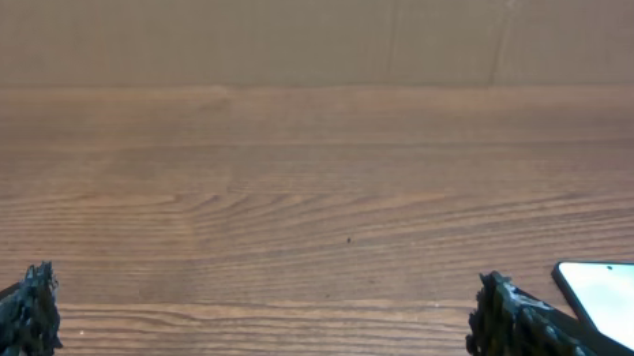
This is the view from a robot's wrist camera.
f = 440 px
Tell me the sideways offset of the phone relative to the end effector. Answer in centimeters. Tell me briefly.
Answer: Estimate: 23.6 centimeters to the right.
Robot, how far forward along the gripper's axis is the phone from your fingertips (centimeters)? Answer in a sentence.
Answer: That'd be 14.4 centimeters.
